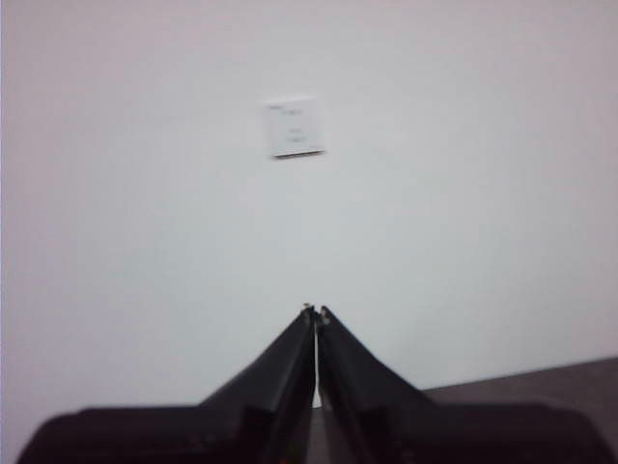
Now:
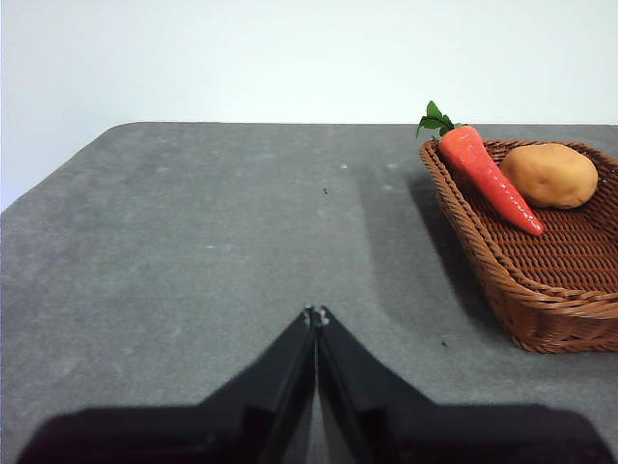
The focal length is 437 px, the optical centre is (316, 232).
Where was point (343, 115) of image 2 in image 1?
hidden
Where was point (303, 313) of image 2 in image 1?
on the gripper
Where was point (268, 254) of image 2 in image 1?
out of view
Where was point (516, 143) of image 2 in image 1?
out of view
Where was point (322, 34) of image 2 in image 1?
hidden
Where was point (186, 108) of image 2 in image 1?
hidden
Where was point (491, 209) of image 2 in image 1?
out of view
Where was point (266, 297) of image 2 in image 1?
out of view
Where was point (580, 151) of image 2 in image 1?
out of view
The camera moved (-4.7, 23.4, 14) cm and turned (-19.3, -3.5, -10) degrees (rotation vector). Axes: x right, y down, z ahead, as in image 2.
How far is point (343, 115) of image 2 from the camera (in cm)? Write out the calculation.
Same point in image 1: hidden, so can't triangulate
Depth ~ 73.0 cm
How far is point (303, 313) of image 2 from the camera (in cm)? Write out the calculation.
Same point in image 1: it moves with the camera, so can't triangulate
Depth ~ 12.4 cm
